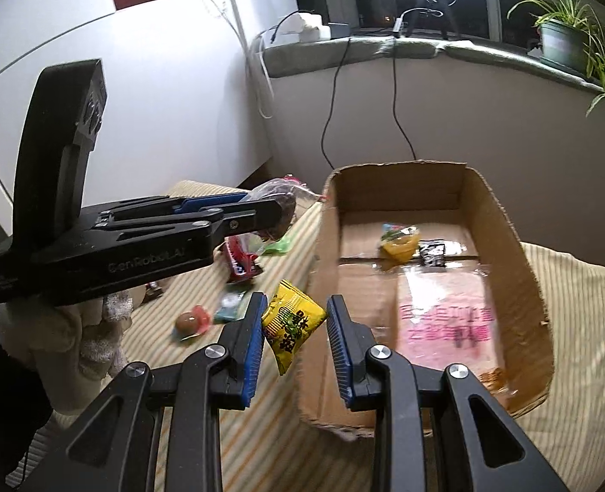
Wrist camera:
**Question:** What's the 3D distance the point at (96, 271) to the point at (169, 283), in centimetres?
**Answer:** Somewhere around 24.3 cm.

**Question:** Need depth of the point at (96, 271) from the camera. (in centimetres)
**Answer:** It's roughly 7.2 cm from the lens.

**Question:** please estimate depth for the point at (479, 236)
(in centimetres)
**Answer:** 23.3 cm.

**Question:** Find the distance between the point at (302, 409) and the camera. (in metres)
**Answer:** It's roughly 0.129 m from the lens.

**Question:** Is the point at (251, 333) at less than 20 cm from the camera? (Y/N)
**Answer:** Y.

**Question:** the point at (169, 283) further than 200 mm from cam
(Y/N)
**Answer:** Y.

